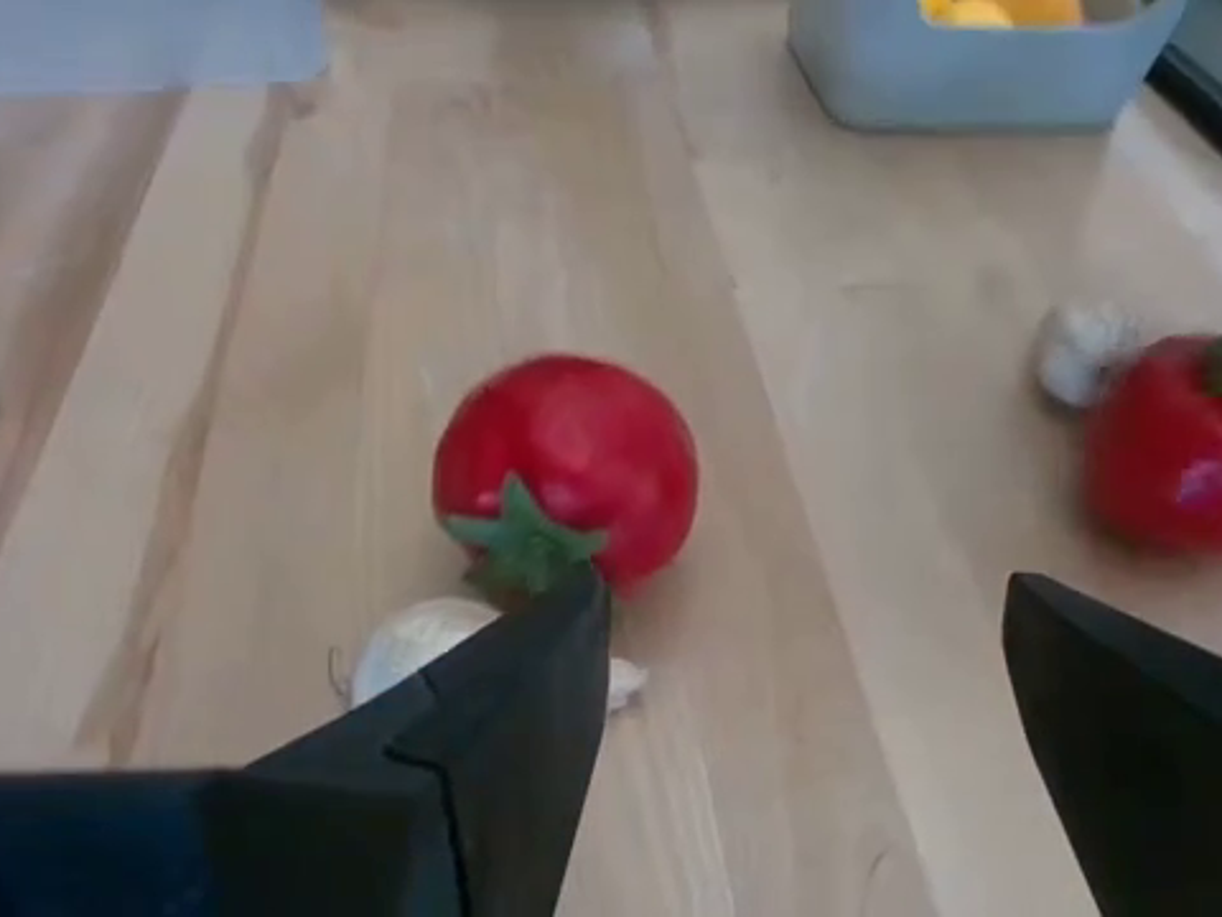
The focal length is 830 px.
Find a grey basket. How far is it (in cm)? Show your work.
Pixel: (905, 75)
Endpoints: (803, 66), (1149, 66)
Apparent span = 1149 - 803 = 346 px
Physical span ~ 18.2 cm
Depth = focal length * physical span / apparent span = 830 * 18.2 / 346 = 43.7 cm
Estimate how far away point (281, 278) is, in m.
0.318
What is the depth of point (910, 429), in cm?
29.9
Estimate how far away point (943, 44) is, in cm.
39.8
